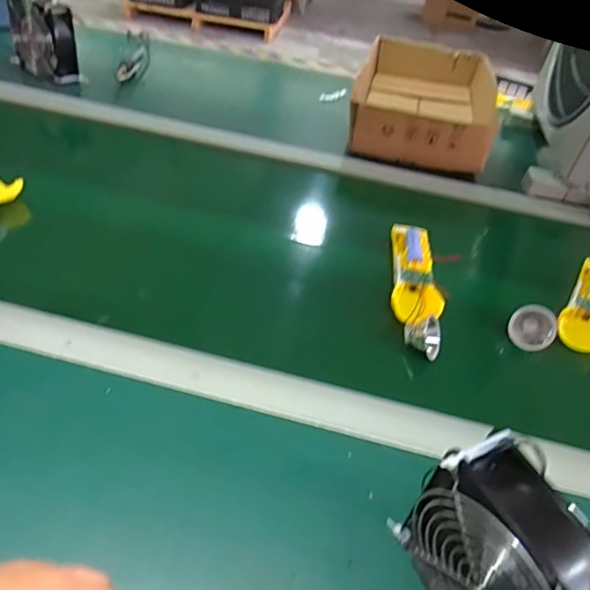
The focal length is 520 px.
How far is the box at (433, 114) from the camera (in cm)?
94.0
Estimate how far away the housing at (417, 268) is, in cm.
59.8
